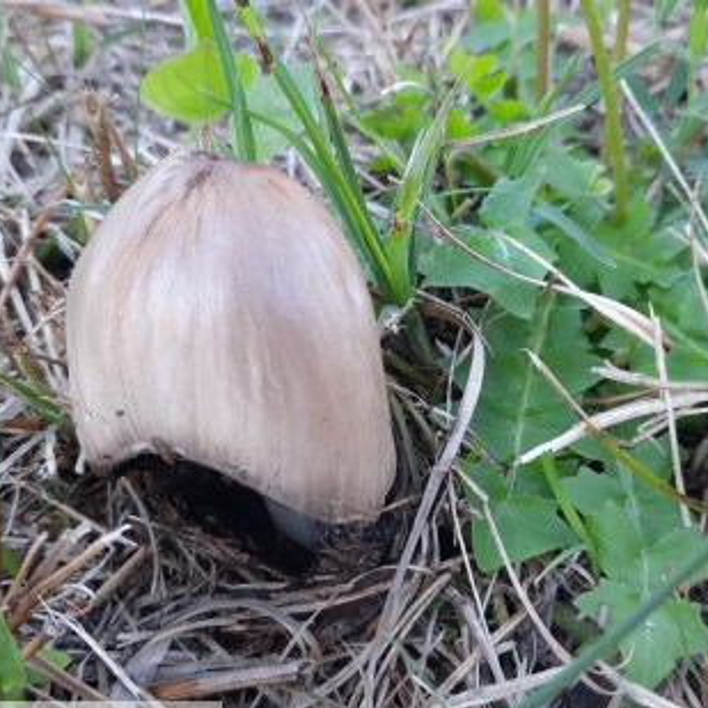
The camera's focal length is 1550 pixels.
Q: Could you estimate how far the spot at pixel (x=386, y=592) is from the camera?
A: approx. 26.9 centimetres
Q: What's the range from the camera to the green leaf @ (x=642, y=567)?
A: approx. 25.8 centimetres
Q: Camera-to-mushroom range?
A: approx. 22.6 centimetres
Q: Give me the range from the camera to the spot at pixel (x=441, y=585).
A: approx. 26.6 centimetres
